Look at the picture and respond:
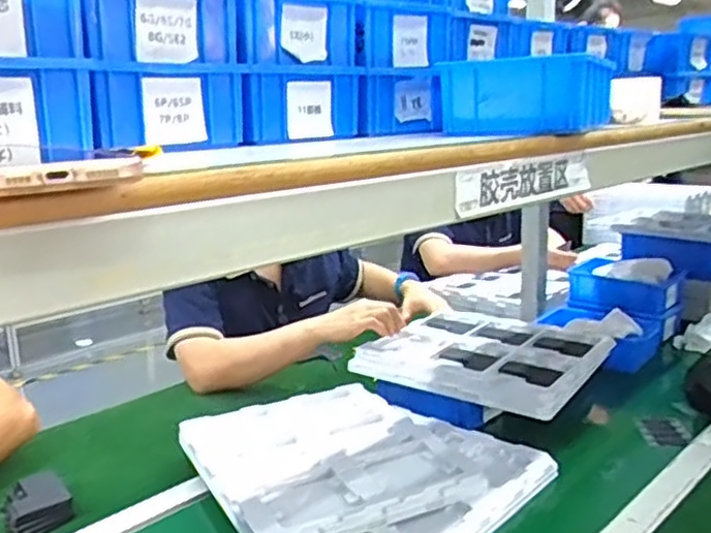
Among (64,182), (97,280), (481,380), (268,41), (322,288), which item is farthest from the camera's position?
(322,288)

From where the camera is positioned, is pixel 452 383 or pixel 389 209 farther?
pixel 452 383

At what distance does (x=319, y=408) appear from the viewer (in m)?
1.060

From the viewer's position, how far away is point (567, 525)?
2.872 feet

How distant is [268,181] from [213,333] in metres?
0.896

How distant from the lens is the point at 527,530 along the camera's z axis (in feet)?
2.805

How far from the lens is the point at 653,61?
3.529 ft

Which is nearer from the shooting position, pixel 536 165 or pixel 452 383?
pixel 536 165

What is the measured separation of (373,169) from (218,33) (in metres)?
0.194

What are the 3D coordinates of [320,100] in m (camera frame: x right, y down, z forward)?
(-0.030, -0.146, 0.641)

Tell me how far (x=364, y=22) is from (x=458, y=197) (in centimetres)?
22.9

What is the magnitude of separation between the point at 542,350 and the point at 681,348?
0.383 m

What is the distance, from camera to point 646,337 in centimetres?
131.5

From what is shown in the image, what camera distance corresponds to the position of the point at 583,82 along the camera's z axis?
60.1cm

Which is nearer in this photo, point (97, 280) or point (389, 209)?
point (97, 280)

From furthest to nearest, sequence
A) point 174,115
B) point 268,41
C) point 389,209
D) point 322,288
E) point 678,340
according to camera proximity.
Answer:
point 322,288
point 678,340
point 268,41
point 174,115
point 389,209

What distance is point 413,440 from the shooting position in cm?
94.2

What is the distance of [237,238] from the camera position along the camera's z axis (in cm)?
39.2

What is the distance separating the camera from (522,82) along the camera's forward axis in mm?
607

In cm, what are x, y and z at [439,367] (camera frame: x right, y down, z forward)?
(12.6, 15.1, 109.3)

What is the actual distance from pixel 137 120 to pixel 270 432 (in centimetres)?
55.6

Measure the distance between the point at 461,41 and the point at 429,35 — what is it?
2.94 inches

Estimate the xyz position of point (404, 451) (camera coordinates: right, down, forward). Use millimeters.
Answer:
(62, 233, 914)
